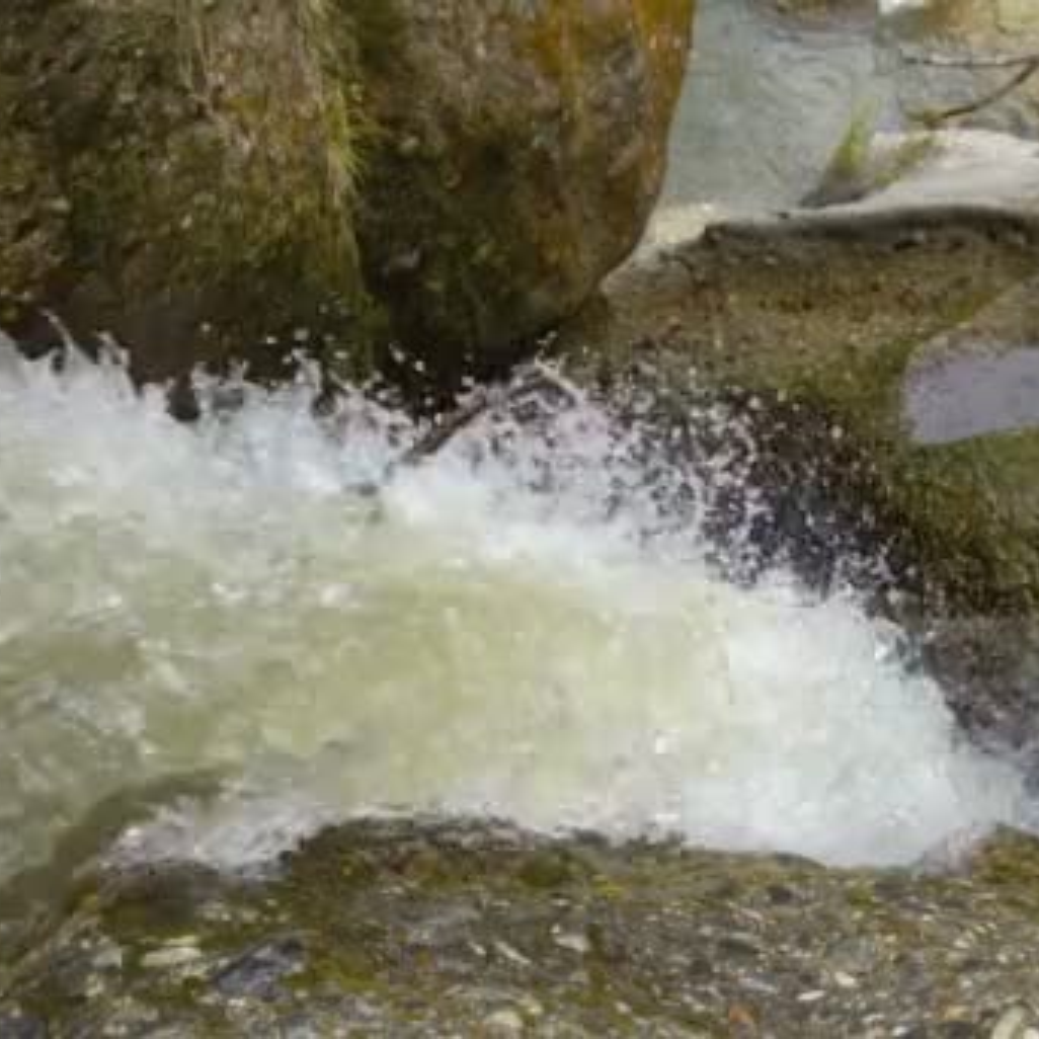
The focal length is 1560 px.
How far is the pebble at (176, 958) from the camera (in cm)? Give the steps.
Endpoints: (140, 963), (201, 951)
True span ≈ 11.4 cm
Span in the image = sqrt((201 - 140)^2 + (963 - 951)^2) = 62 px
Distance from the camera = focal length * true span / span in the image = 1560 * 11.4 / 62 = 286.8 cm
